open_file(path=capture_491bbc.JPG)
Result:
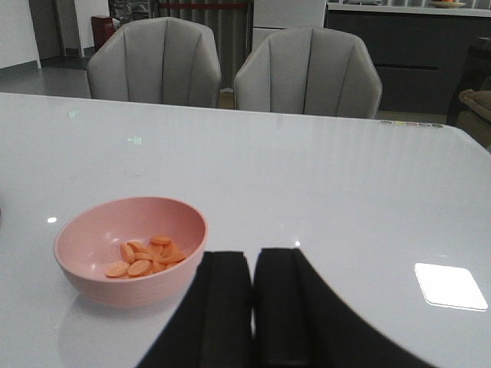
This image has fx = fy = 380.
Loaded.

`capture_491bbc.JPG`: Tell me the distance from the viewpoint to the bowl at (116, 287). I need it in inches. 11.5
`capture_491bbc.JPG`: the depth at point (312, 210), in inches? 19.9
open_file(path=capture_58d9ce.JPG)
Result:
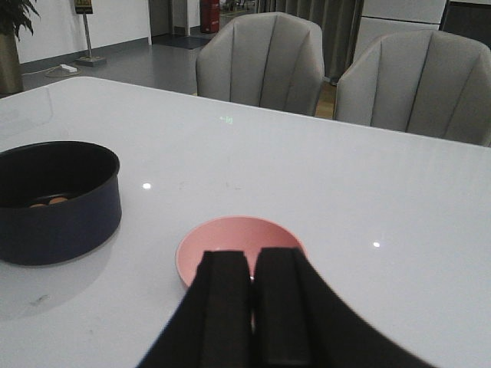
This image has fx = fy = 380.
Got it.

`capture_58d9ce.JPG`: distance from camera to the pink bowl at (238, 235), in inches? 17.2
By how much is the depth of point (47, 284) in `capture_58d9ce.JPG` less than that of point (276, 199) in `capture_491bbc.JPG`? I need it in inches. 4.4
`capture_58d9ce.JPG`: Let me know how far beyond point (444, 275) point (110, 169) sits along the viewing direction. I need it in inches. 3.2
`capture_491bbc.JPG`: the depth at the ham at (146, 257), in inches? 15.0
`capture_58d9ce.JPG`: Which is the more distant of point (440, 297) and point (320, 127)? point (320, 127)
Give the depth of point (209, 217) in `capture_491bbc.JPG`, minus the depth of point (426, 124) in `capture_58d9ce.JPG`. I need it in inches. -27.7
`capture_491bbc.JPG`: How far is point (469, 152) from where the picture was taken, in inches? 28.0
